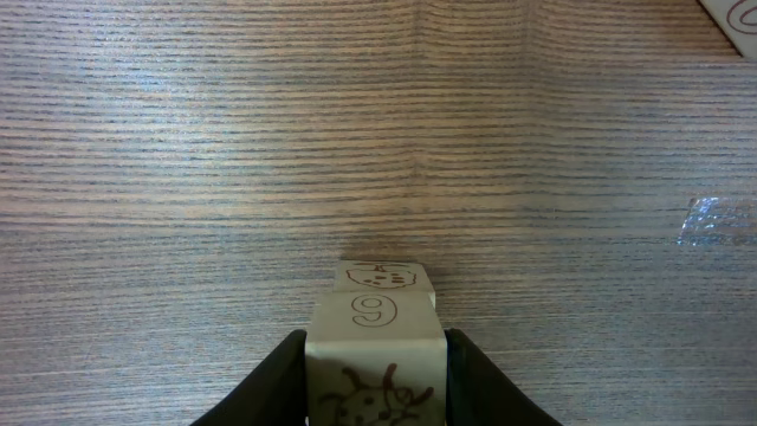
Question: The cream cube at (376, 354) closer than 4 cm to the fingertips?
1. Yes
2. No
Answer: 1. Yes

